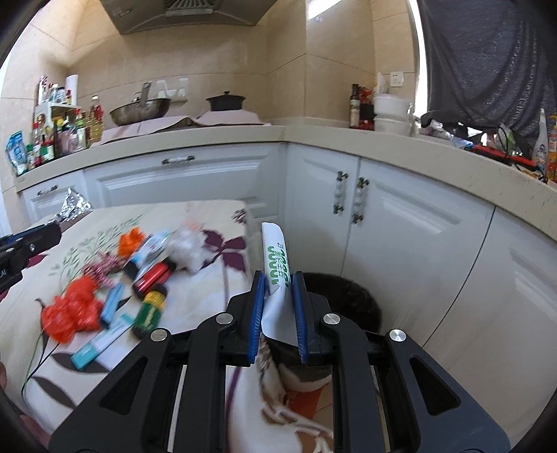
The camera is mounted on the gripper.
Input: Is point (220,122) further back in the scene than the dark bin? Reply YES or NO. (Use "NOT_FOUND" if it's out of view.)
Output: YES
